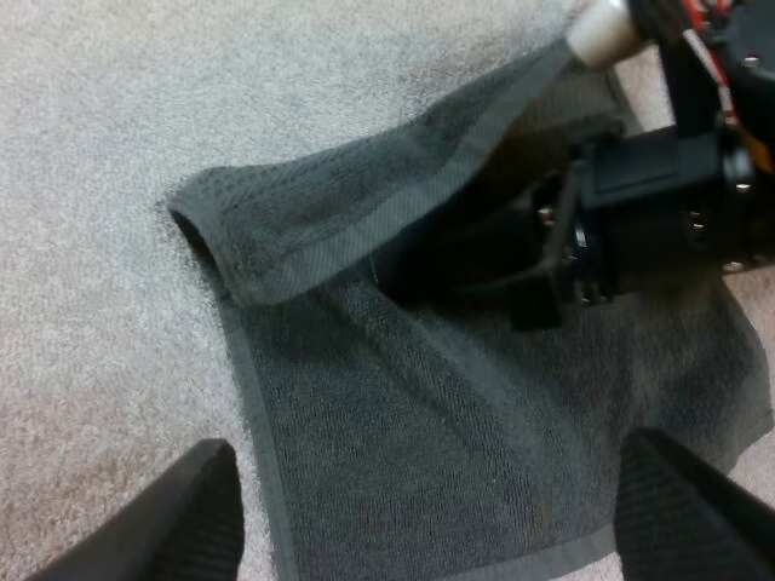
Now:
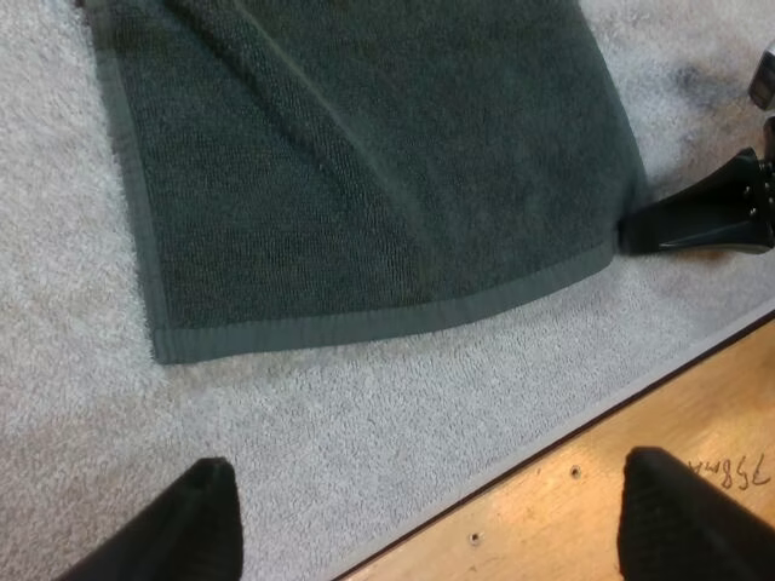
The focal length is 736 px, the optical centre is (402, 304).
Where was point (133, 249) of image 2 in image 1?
[267, 530]
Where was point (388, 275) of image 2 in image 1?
[512, 522]
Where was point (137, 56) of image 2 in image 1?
[265, 331]
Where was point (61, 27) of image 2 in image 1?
[192, 312]
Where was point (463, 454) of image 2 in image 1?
out of view
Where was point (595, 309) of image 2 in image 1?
hidden
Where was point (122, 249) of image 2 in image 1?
[256, 532]
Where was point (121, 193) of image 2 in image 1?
[253, 471]
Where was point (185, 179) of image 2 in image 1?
[313, 451]
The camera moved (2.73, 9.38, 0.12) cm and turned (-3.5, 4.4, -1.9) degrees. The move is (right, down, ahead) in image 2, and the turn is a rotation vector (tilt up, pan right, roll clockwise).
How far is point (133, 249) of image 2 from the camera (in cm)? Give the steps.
In image 1: (267, 530)
Lens distortion: small
Corrected for the turn = (267, 530) rotated by (3.5, -4.4, 1.9) degrees = (204, 480)
Parallax in y = 480 - 249 = 231 px
Pixels from centre = 480 - 304 = 176 px
Depth = (focal length · move down - pixels from centre · move ahead) / parallax = (736 · 9.38 - 176 · 0.12) / 231 = (6903.68 - 21.12) / 231 = 6882.56 / 231 = 29.8 cm
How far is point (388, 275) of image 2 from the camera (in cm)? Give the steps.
In image 1: (512, 522)
Lens distortion: small
Corrected for the turn = (512, 522) rotated by (3.5, -4.4, 1.9) degrees = (447, 475)
Parallax in y = 475 - 275 = 200 px
Pixels from centre = 475 - 304 = 171 px
Depth = (focal length · move down - pixels from centre · move ahead) / parallax = (736 · 9.38 - 171 · 0.12) / 200 = (6903.68 - 20.52) / 200 = 6883.16 / 200 = 34.4 cm
